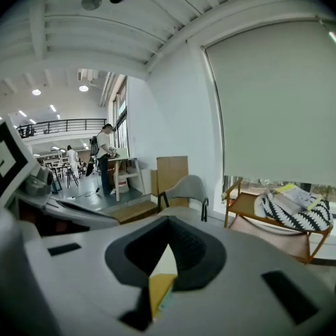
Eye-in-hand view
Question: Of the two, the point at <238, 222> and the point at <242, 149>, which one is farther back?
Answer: The point at <242, 149>.

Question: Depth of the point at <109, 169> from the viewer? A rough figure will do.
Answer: 2.5 m.

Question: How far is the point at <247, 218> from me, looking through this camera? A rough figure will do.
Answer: 0.7 m.

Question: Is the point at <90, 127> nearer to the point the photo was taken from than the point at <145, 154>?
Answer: No.

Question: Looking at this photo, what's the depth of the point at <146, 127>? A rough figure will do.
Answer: 1.8 m.

